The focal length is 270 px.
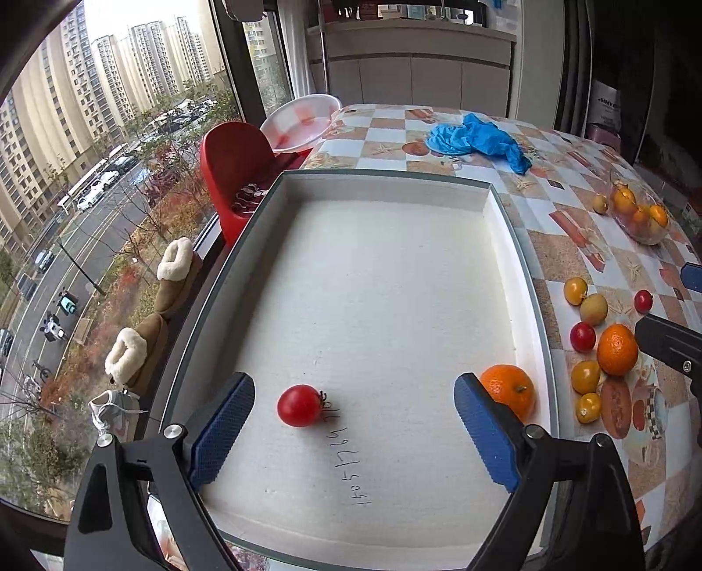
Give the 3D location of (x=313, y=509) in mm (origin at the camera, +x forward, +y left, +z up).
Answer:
(112, 22, -112)

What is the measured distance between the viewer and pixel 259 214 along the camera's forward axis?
0.719 ft

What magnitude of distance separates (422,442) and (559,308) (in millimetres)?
151

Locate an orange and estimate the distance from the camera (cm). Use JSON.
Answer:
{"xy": [511, 390], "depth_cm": 11.8}

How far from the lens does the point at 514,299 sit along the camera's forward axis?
16.8cm

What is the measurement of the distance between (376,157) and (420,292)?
23.1 cm

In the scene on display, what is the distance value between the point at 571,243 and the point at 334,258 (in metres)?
0.243

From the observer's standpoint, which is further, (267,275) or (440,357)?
(267,275)

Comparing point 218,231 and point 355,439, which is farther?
point 218,231

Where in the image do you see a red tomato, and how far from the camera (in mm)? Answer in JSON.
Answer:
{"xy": [301, 405], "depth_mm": 129}

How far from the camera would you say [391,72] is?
3.535 feet

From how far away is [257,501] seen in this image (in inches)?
4.50

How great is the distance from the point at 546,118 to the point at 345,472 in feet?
5.770

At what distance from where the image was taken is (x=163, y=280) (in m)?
0.651

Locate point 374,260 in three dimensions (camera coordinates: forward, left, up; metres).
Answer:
(0.211, -0.016, 0.031)

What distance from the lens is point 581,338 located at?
5.53 inches

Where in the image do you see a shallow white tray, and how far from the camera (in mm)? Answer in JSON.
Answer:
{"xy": [519, 265], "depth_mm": 163}

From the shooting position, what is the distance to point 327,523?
10.8 centimetres

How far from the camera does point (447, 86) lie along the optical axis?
1.085 metres

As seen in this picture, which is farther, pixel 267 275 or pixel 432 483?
pixel 267 275
